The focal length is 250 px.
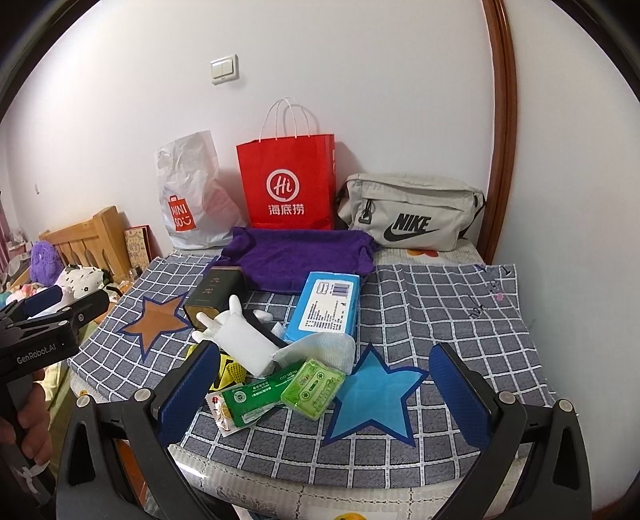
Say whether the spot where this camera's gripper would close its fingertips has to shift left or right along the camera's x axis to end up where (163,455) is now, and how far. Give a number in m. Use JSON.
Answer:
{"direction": "left", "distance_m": 0.042}

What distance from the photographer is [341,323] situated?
33.5cm

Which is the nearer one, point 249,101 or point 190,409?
point 190,409

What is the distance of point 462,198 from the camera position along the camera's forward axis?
1.759 ft

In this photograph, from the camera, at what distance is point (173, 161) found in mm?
475

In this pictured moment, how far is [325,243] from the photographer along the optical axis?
24.30 inches

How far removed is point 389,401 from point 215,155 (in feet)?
2.123

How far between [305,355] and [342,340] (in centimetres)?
6.9

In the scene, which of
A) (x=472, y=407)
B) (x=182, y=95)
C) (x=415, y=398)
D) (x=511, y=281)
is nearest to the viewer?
(x=472, y=407)

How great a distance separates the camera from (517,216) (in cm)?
51.7

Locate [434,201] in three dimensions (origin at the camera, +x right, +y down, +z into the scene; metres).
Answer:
(0.266, -0.175, 0.543)

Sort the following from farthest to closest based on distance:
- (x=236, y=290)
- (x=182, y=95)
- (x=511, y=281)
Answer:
(x=182, y=95)
(x=511, y=281)
(x=236, y=290)

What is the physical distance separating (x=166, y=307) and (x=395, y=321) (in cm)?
46.3

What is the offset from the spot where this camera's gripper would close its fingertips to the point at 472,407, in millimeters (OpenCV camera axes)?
(50, 10, -65)

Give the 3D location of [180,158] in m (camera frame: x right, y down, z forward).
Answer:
(-0.349, -0.276, 0.474)

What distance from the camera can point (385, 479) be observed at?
199 mm

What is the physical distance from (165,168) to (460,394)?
0.684m

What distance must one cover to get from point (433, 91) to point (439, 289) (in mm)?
528

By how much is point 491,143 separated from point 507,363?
60.8 cm

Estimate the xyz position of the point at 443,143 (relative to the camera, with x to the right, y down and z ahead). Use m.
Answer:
(0.332, -0.362, 0.563)

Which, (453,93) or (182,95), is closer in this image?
(453,93)

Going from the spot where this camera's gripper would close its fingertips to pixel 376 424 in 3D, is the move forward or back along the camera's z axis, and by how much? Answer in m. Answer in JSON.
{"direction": "forward", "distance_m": 0.125}

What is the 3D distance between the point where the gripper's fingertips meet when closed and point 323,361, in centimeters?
20.2

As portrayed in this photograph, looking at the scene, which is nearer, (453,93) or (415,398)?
(415,398)

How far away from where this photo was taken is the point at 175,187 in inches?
20.15

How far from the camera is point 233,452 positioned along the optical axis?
0.746 ft

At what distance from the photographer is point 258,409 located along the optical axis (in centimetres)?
27.5
